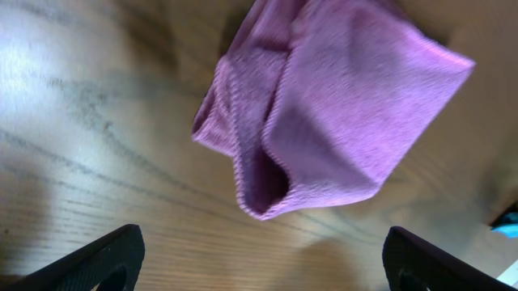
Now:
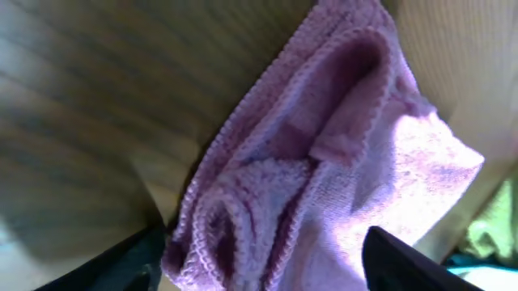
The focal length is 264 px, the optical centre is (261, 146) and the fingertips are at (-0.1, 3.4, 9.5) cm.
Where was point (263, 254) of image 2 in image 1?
[257, 99]
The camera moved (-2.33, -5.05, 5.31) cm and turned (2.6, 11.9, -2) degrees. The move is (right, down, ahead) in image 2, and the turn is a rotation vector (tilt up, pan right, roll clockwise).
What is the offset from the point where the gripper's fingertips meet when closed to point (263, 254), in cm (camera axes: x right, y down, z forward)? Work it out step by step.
Same point in image 1: (257, 99)
Lens distortion: small
With the camera's turn undone = (257, 99) rotated by (-2.6, -11.9, 2) degrees = (203, 109)
Shift in y = 109 - 254 = -145 px
Pixels from centre = 109 - 146 = -37 px
Depth = (focal length * move down - pixels from centre * move ahead) / shift = (264 * (-5.05) - (-37) * 5.31) / (-145) = (-1333.2 - (-196.47)) / (-145) = -1136.73 / (-145) = 7.8 cm
Right of the camera = (x - centre x) * depth / focal length = (263 - 261) * 7.8 / 264 = 0.1 cm
Down from the camera = (y - centre y) * depth / focal length = (254 - 146) * 7.8 / 264 = 3.2 cm
Offset = (right, down, depth) - fingertips = (0.1, 3.2, 7.8) - (-0.1, 3.4, 9.5) = (0.2, -0.2, -1.7) cm
Between the fingers? yes
